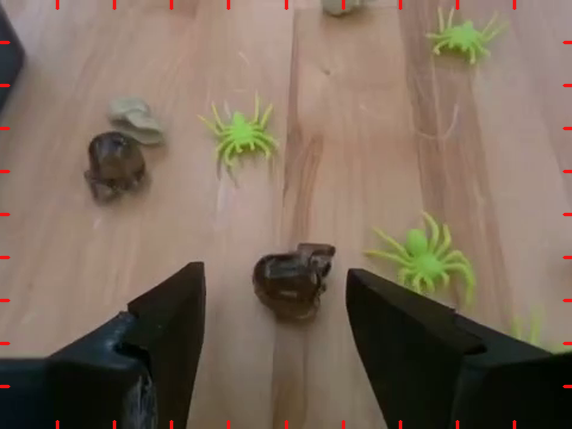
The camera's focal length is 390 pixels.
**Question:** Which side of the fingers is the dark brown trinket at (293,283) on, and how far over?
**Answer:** right: 0.5 centimeters

